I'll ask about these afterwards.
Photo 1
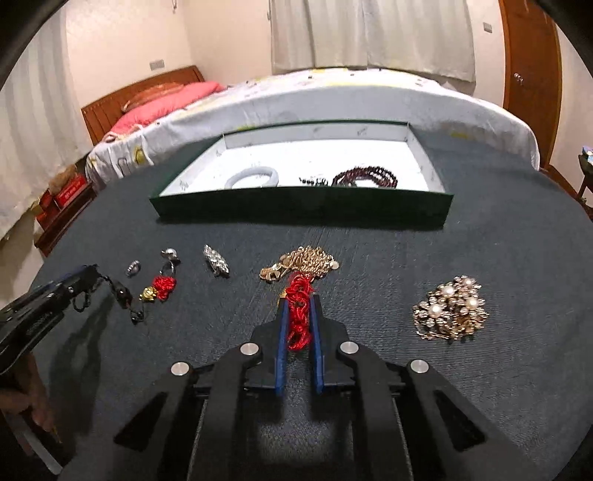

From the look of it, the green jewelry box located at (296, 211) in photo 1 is 202 mm from the camera.
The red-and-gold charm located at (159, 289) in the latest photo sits 167 mm from the camera.
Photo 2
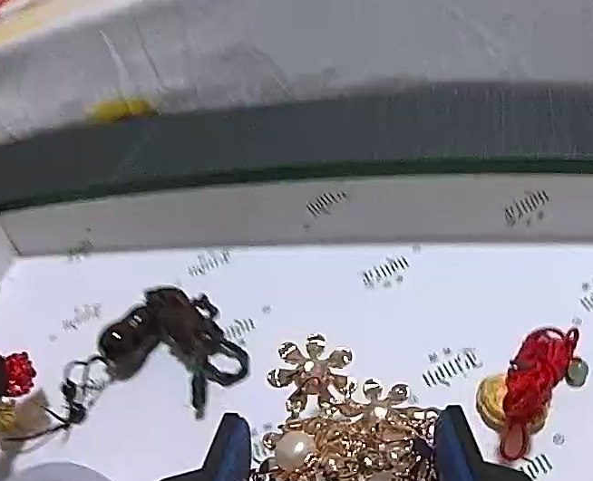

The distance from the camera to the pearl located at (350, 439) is 123 mm.
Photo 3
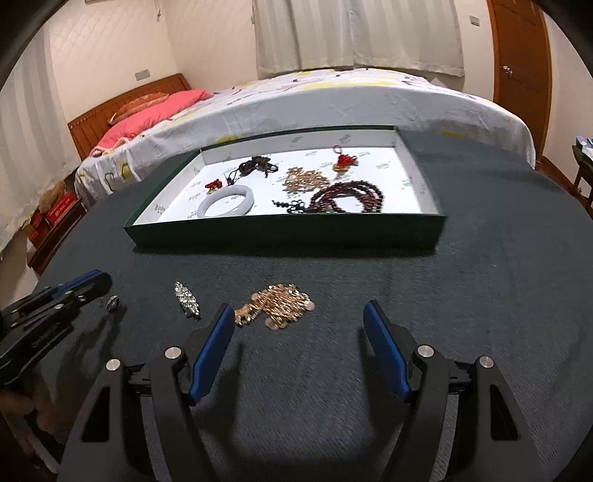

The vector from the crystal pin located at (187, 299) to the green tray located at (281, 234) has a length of 91 mm.
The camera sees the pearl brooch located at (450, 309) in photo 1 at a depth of 120 mm.
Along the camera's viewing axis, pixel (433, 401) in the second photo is 151 mm out.
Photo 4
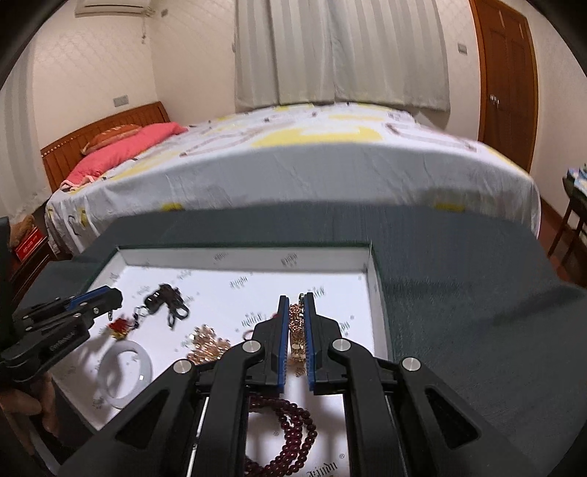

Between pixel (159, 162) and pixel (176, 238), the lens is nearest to pixel (176, 238).
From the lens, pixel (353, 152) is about 337 mm away.
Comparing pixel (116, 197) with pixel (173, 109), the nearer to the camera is pixel (116, 197).
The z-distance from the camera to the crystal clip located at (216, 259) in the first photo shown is 178 mm.
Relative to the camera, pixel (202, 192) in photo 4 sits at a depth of 425 mm.
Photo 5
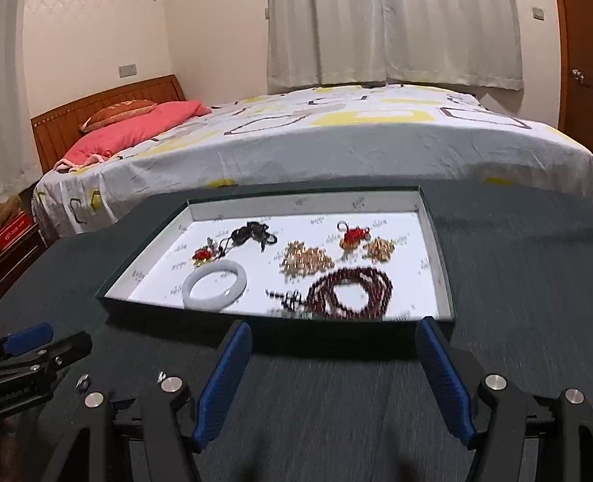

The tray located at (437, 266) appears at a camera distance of 224 mm.
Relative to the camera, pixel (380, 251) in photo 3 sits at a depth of 168 mm.
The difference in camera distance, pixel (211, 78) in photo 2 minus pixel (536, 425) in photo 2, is 290 mm.
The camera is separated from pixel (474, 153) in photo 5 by 445 mm.
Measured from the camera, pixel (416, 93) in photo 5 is 1112 mm away.
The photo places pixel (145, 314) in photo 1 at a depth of 158 mm.
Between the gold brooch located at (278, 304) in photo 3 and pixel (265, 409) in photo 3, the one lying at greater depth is the gold brooch located at (278, 304) in photo 3.
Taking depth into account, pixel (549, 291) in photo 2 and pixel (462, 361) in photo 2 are 41 mm apart.
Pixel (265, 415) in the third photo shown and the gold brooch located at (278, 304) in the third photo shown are 73 mm apart.
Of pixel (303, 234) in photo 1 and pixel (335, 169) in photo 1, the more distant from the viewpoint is pixel (335, 169) in photo 1.
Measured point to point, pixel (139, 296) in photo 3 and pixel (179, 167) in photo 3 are 220 mm apart.
